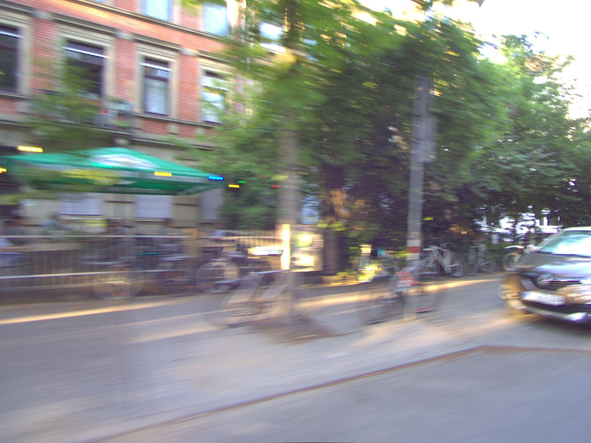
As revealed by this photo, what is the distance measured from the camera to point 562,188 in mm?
14067

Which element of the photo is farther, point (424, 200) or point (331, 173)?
point (424, 200)

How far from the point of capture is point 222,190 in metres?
14.9

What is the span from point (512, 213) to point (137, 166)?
12190 mm

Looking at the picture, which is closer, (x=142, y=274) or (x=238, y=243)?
(x=142, y=274)

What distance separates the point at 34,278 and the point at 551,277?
30.5ft

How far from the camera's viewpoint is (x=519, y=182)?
11.0 m

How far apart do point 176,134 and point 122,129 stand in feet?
6.63

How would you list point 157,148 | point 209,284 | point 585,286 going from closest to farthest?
point 585,286 → point 209,284 → point 157,148

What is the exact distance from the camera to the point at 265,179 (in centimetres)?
1178

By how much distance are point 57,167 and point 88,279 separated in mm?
2178

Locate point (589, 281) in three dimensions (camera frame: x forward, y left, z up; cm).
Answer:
(501, -424, -83)

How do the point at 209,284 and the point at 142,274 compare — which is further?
the point at 142,274

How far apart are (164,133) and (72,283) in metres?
7.08

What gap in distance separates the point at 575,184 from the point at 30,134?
1941 cm

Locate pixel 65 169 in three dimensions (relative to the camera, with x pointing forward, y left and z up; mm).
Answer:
(6535, 3962, 871)

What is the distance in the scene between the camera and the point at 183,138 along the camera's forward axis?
13415 mm

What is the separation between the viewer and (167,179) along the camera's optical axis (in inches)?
328

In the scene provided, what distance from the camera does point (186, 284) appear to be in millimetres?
7103

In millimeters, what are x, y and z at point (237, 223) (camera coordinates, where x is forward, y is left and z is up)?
(12785, 2002, -74)

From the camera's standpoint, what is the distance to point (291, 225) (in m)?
5.08

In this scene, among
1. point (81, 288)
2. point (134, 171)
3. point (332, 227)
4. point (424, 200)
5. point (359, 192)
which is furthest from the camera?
point (424, 200)

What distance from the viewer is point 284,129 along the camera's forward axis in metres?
5.02
